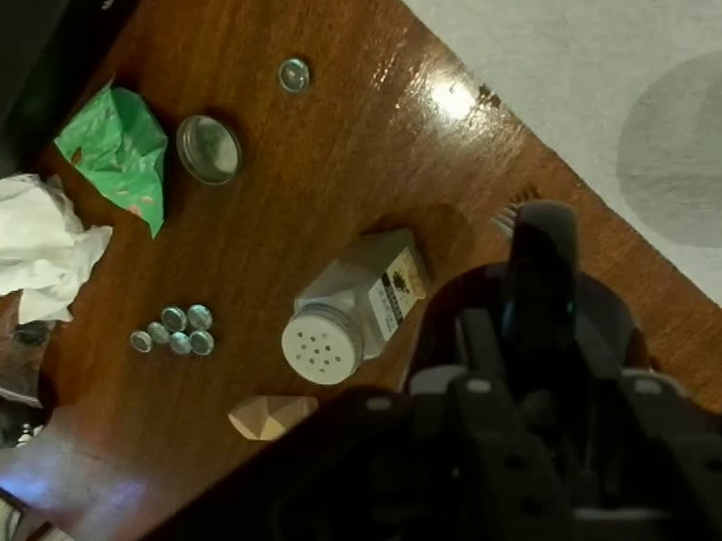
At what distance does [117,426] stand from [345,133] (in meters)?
0.364

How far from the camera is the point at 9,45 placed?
0.376 metres

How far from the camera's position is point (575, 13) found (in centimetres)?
32.0

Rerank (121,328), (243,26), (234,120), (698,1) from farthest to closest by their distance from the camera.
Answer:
(121,328)
(234,120)
(243,26)
(698,1)

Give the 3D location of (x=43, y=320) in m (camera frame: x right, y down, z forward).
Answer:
(-0.247, 0.039, 0.552)

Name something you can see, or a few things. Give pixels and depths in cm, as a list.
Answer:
- wooden block [271,416]: 49.6 cm
- shaker bottle [356,307]: 34.2 cm
- dark handle [542,256]: 14.7 cm

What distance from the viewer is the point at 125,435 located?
61.3 centimetres

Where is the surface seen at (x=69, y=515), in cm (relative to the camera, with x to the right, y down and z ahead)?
(-29.5, 25.0, 71.6)

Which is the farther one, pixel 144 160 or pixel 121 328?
pixel 121 328

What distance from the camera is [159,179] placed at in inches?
17.05

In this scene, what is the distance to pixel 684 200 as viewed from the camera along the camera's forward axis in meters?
0.338

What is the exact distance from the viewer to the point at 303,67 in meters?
0.384

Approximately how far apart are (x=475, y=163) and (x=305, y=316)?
0.416 ft

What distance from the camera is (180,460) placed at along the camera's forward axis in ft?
1.958

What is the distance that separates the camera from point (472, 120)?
36.2cm

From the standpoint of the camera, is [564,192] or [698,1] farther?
[564,192]

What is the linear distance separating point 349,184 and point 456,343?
26.4 centimetres

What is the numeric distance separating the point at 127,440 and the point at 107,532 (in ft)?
0.488
